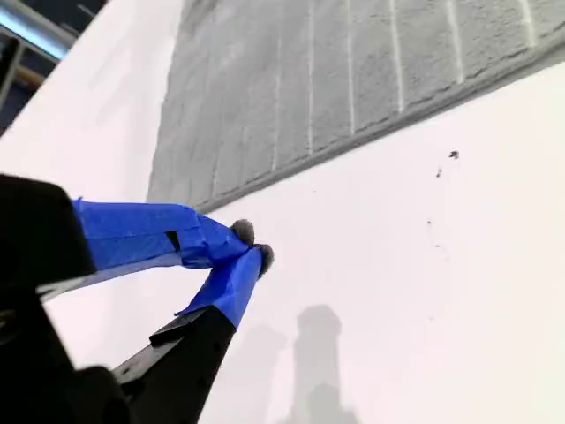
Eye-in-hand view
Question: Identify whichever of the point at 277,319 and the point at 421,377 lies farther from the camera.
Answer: The point at 277,319

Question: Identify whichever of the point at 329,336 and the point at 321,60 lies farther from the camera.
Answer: The point at 321,60

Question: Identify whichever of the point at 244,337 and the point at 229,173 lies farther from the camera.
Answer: The point at 229,173

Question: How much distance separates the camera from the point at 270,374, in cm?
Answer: 16.3 cm

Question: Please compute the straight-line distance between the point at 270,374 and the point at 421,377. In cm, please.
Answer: 6.4 cm

